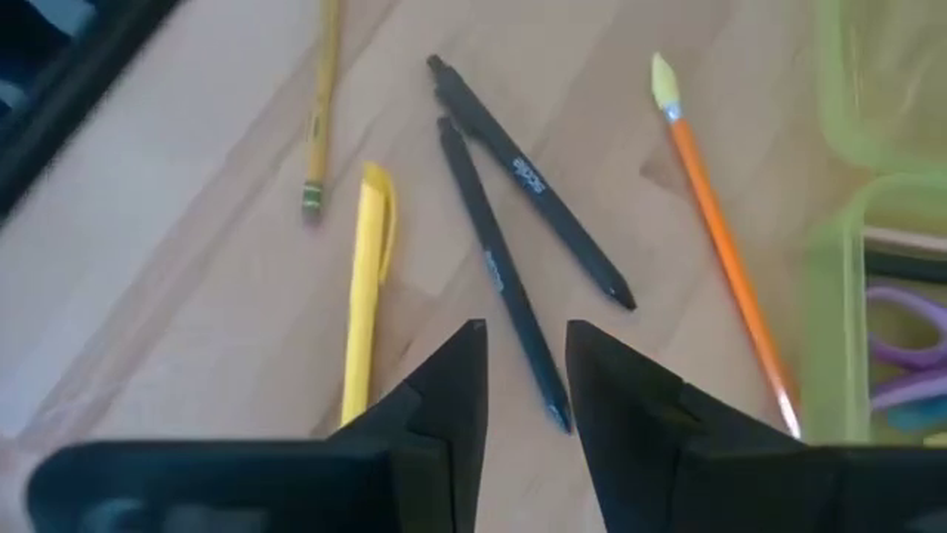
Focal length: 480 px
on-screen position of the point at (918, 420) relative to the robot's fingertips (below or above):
Below.
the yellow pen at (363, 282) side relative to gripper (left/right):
Left.
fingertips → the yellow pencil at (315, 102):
16.3 centimetres.
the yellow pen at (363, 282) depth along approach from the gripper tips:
8.1 centimetres.
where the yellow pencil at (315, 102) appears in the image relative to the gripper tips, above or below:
Above.
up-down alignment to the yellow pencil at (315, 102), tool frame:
Up 5.0 centimetres.
